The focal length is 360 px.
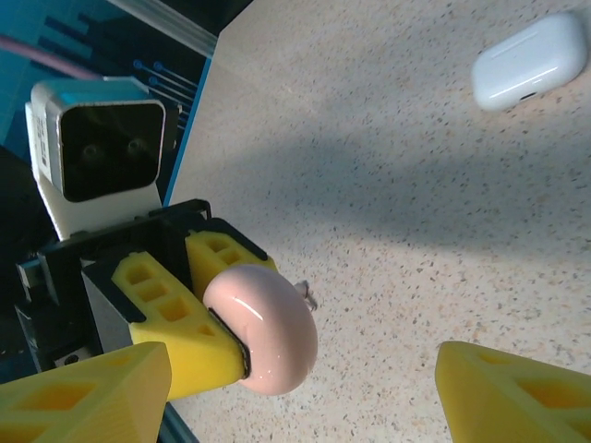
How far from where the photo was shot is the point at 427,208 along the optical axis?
0.841ft

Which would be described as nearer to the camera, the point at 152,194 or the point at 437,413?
the point at 152,194

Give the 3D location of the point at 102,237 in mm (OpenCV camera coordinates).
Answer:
(-85, 5, 157)

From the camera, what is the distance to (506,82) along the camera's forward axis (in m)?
0.21

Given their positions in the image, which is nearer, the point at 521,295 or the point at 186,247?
the point at 186,247

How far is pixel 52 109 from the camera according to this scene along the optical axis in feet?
0.41

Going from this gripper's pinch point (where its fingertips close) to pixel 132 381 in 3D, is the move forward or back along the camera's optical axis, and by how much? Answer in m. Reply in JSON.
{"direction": "back", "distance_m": 0.018}

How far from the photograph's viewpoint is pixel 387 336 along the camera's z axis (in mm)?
252

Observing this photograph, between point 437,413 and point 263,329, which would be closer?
point 263,329

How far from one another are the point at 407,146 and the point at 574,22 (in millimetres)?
121

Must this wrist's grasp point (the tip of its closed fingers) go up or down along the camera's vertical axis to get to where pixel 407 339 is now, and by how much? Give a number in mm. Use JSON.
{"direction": "down", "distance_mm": 41}

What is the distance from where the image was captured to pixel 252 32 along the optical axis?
25.36 inches

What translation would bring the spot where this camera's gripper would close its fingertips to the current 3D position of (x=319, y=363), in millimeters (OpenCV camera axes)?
(18, 78, 202)

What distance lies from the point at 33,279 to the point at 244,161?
15.42 inches

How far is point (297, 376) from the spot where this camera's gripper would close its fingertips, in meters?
0.03

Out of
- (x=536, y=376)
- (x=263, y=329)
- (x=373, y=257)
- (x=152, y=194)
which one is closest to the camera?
(x=536, y=376)

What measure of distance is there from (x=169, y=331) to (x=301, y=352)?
0.04 metres

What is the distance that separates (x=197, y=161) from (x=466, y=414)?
0.67m

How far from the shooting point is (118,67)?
30.05 inches

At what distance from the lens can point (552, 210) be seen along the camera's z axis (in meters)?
0.19

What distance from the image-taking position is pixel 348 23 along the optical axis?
403 millimetres

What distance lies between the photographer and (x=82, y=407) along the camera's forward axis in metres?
0.06

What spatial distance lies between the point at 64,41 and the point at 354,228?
741mm

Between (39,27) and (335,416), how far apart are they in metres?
0.84

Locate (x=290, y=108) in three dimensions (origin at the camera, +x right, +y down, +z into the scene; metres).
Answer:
(-0.008, -0.147, 0.453)

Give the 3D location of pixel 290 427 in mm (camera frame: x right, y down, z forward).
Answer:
(-5, 170, 300)

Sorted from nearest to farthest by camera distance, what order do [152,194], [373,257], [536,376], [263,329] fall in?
[536,376]
[263,329]
[152,194]
[373,257]
